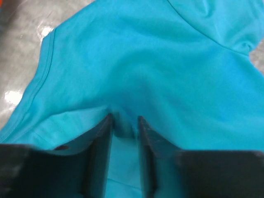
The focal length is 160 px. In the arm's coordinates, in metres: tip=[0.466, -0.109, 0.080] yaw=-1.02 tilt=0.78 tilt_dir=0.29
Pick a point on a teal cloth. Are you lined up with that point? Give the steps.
Teal cloth: pixel (156, 62)
Spot straight below the gripper: (116, 108)
Gap right in the image ≈ 0.052 m
Gap up in the image ≈ 0.058 m
Image right, in the arm's axes = (cos(yaw), sin(yaw)) = (cos(-1.02), sin(-1.02)) = (0.523, -0.852)
Image up, in the arm's axes = (-sin(yaw), cos(yaw)) = (0.852, 0.523)
Move = gap right × image right + gap up × image up = 0.052 × (0.523, -0.852) + 0.058 × (0.852, 0.523) = (0.077, -0.014) m
Target = tip + move = (0.466, -0.109) + (0.077, -0.014) = (0.543, -0.123) m
Length of the move = √(0.077² + (-0.014)²) = 0.078 m
Lined up (within 0.02 m)? 0.078 ≥ 0.02, so no
